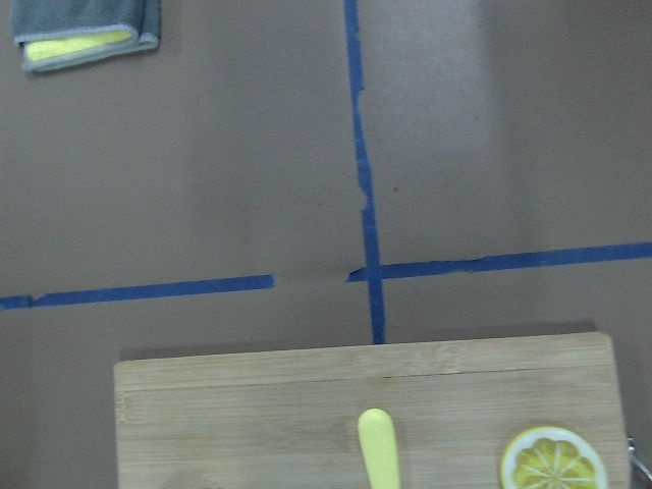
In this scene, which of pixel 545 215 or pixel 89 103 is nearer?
pixel 545 215

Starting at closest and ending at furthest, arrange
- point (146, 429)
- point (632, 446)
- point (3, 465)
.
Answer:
point (632, 446)
point (146, 429)
point (3, 465)

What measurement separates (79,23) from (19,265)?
19.4 cm

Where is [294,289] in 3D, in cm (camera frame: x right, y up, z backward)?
(-2.3, -3.3, -33.6)

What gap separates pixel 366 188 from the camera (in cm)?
33.4

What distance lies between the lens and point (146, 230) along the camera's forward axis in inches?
14.07

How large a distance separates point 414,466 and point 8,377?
31.2 cm

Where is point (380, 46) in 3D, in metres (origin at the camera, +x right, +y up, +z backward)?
(0.039, 0.142, -0.341)

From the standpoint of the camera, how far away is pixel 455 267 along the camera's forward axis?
32.0cm

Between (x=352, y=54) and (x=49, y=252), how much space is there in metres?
0.278

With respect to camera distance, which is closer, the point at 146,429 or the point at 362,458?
the point at 362,458

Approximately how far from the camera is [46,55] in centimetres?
37.2

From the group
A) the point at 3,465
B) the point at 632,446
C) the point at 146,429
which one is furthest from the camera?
the point at 3,465

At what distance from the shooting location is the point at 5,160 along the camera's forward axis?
0.381m

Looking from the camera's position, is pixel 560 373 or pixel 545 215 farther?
pixel 545 215

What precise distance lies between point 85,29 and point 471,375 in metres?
0.375

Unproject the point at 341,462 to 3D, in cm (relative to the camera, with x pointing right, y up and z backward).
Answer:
(0.9, -14.1, -30.3)

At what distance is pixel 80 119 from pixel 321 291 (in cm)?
23.7

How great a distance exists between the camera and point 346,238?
0.333 metres

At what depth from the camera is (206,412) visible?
12.63 inches

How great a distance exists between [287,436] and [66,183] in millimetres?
257

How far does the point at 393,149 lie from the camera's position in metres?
0.333

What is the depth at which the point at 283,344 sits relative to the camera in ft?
1.094
